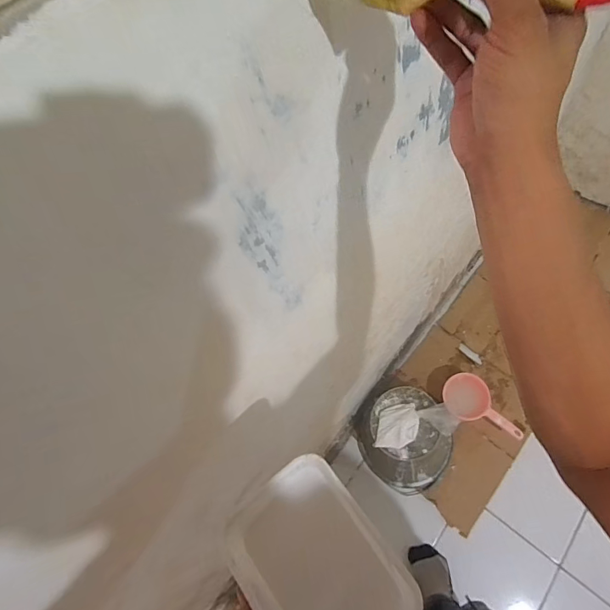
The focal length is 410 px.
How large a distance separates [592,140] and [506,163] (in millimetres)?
1459

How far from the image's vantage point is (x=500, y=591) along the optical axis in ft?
3.58

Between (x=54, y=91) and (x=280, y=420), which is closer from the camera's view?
(x=54, y=91)

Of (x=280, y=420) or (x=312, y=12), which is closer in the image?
(x=312, y=12)

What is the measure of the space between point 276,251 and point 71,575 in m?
0.41

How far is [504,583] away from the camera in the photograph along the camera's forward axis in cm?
109.2

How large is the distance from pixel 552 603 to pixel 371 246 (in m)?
1.11

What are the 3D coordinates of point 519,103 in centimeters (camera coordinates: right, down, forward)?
(11.7, -11.0, 20.0)

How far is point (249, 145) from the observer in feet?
1.04

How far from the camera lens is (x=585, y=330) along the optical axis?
239mm

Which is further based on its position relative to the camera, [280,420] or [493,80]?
[280,420]

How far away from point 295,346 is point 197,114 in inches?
15.18

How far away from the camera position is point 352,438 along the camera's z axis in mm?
1317

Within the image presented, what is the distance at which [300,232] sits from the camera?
0.45m

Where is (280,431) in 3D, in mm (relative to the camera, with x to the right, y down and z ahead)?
(-36, 233, 784)

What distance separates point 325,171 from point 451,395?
992mm

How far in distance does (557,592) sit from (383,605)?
3.240 ft

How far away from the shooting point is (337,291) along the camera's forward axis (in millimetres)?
612

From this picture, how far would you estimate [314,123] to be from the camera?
0.36 metres

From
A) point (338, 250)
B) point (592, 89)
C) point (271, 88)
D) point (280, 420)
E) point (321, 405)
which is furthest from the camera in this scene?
point (592, 89)

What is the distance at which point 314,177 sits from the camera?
407 millimetres

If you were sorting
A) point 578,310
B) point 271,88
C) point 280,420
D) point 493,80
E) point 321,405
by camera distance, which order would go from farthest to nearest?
1. point 321,405
2. point 280,420
3. point 271,88
4. point 578,310
5. point 493,80

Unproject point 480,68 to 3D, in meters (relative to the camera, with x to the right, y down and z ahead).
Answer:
(0.097, -0.130, 0.205)
